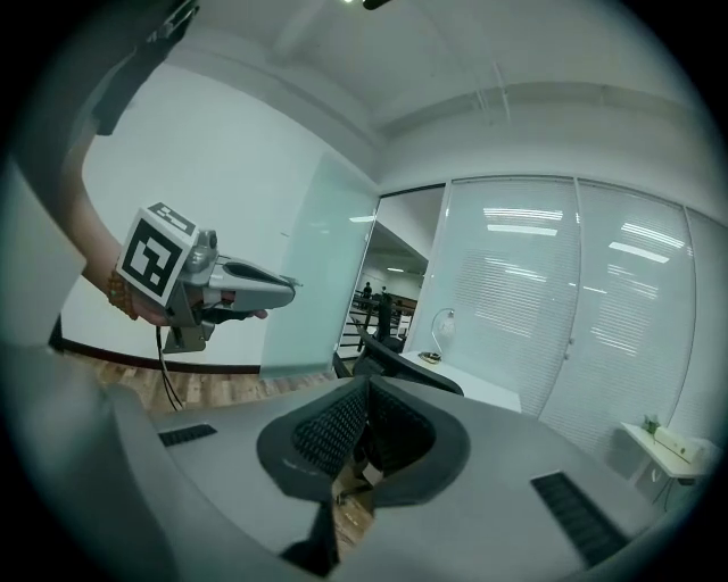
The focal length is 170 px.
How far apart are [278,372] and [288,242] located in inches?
52.56

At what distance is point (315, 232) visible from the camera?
5.270 feet

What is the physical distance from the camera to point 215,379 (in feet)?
3.689

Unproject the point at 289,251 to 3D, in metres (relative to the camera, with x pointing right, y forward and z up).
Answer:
(-0.699, 1.485, 0.359)

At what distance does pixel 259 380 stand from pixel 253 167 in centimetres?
192.0

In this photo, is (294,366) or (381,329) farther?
(381,329)

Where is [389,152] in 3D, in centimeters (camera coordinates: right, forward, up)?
(33.4, 199.8, 191.6)

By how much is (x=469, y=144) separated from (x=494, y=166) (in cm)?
41.5

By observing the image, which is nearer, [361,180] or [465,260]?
[465,260]

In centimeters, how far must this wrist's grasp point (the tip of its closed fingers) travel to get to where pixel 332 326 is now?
197.8

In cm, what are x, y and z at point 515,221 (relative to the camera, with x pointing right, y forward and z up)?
(107.8, 95.0, 50.1)

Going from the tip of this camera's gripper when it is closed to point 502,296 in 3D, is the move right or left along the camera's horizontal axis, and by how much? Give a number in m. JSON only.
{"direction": "right", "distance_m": 0.918}

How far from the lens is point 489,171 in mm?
1087

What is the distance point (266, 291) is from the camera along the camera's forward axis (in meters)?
0.189

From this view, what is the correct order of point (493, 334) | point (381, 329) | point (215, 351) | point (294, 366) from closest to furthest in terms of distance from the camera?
point (493, 334) → point (215, 351) → point (294, 366) → point (381, 329)

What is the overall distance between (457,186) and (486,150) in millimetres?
468

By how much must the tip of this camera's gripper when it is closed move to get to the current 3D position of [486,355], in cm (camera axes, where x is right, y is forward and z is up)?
(81.0, 86.1, -37.6)

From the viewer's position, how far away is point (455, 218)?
129.4 cm

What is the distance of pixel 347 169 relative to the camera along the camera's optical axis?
1.650 m

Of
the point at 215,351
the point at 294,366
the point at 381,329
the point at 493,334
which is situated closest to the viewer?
the point at 493,334

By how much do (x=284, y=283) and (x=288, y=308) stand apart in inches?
59.61

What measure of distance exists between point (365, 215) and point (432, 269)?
3.566 feet

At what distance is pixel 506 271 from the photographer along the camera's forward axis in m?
0.970

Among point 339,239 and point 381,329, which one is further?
point 381,329

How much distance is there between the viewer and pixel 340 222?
1759 mm

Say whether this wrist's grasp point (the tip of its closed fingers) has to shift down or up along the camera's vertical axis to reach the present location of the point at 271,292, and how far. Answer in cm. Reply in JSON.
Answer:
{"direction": "up", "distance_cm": 5.1}

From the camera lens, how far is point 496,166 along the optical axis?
1.044 metres
